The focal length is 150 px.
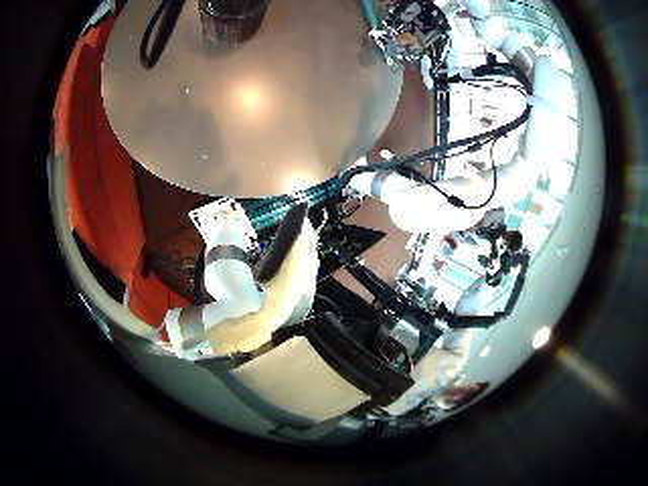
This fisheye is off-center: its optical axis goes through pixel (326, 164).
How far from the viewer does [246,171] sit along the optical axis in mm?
288

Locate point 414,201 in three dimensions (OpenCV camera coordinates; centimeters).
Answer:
(19.5, 8.2, 30.8)

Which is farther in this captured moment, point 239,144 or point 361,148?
point 361,148

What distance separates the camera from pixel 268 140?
301 millimetres

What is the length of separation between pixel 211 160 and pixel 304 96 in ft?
0.772

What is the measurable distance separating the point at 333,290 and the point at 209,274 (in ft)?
2.328

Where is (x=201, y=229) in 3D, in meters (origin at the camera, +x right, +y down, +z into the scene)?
(-0.314, 0.163, 0.296)

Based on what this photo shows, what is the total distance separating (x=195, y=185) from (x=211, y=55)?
247 mm

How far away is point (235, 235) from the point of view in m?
0.286

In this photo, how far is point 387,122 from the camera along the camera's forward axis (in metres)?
0.505

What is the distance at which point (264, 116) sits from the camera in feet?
0.935

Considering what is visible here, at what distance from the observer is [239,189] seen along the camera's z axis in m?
0.287

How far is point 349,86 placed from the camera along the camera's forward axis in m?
0.384

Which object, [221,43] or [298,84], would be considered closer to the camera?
[221,43]

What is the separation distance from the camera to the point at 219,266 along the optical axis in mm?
188

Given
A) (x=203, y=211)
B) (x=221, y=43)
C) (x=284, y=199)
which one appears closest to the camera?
(x=221, y=43)

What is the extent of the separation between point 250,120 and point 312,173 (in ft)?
0.618

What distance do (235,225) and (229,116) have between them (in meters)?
0.255

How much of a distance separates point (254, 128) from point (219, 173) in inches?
4.35

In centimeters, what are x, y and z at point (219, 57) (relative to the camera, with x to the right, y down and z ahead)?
(-19.8, -19.9, 20.7)

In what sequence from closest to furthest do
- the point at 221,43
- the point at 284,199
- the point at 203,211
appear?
the point at 221,43
the point at 203,211
the point at 284,199

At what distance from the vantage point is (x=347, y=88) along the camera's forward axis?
1.253ft

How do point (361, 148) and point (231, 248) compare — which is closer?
point (231, 248)
